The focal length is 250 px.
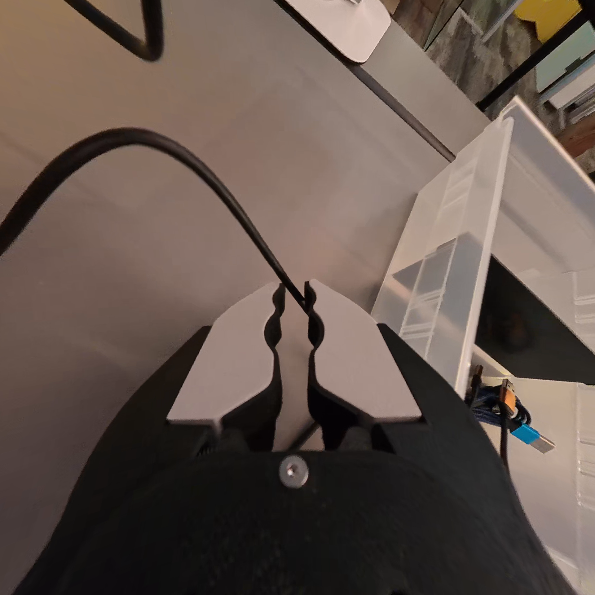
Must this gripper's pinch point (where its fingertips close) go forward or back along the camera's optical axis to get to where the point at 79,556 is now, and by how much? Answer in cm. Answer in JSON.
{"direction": "back", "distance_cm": 10.5}

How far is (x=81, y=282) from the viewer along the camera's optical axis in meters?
0.14

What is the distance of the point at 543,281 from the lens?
0.989 ft

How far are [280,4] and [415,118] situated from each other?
202mm

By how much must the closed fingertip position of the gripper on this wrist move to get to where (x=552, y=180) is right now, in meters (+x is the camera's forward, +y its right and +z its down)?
(0.084, 0.235, -0.100)

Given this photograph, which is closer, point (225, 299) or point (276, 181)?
point (225, 299)

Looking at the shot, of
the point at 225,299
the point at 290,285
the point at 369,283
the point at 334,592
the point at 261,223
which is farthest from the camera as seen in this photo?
the point at 369,283

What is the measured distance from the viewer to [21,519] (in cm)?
11.0

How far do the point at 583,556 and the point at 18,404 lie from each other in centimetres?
35.7

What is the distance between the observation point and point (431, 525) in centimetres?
4.3

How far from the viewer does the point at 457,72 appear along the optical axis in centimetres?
214.3

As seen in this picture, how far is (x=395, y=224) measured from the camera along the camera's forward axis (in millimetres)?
260

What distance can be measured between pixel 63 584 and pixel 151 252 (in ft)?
0.50

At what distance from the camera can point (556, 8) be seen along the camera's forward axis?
3.14 m

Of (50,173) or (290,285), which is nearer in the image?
(50,173)

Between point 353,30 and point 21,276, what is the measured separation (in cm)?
42.6

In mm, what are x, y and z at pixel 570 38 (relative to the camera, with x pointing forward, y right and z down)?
(2760, 3017, -2859)

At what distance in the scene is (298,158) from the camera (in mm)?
229

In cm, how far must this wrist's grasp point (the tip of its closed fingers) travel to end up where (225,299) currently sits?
5.5

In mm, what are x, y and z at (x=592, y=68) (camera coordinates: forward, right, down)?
(2438, 2880, -2235)

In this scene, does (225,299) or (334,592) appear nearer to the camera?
(334,592)

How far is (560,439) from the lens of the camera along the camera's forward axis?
21.4 centimetres

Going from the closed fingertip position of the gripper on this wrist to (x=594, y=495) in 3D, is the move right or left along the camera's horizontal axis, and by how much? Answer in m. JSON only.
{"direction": "right", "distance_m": 0.220}

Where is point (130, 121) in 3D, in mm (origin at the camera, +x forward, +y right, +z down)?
(175, -117, -123)

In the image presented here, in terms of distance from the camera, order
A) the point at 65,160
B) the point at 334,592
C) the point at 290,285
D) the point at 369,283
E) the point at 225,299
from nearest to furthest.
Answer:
the point at 334,592 < the point at 65,160 < the point at 290,285 < the point at 225,299 < the point at 369,283

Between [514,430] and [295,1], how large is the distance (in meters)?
0.48

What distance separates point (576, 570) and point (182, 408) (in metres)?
0.29
